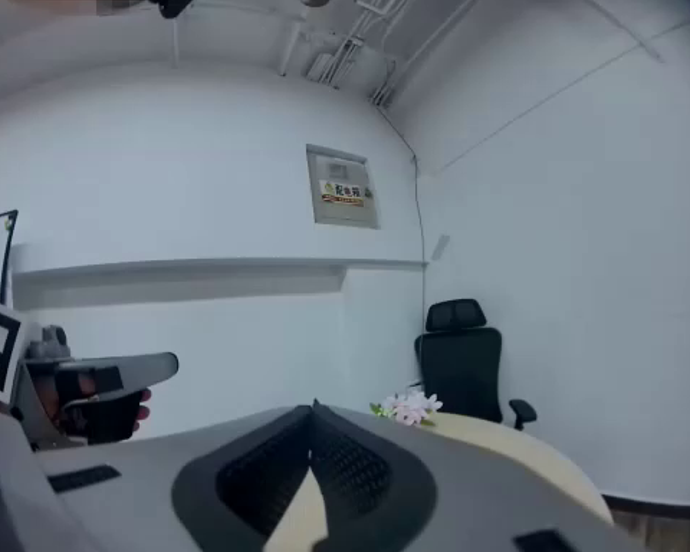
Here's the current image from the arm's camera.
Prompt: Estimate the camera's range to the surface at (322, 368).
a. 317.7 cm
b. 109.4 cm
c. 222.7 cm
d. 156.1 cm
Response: b

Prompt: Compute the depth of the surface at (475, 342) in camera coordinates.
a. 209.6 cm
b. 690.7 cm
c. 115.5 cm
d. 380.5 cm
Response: c

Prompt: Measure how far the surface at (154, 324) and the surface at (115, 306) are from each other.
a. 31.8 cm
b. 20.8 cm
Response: b

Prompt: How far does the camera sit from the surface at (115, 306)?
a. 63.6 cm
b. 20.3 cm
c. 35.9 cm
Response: a

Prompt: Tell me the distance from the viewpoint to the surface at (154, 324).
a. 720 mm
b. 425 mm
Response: a

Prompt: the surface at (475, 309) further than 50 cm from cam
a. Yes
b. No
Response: a

